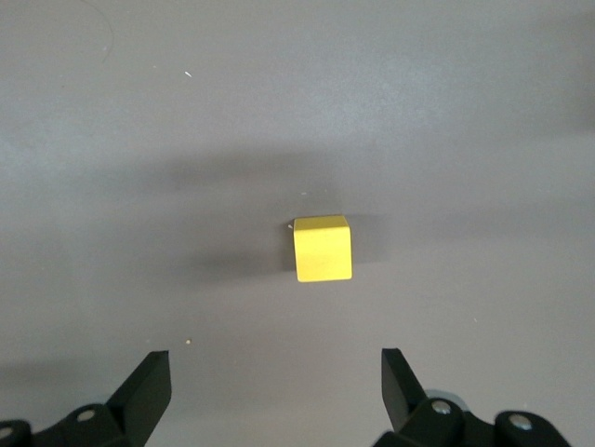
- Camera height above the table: 0.36m
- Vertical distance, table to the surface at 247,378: 0.00m
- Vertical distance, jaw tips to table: 0.21m
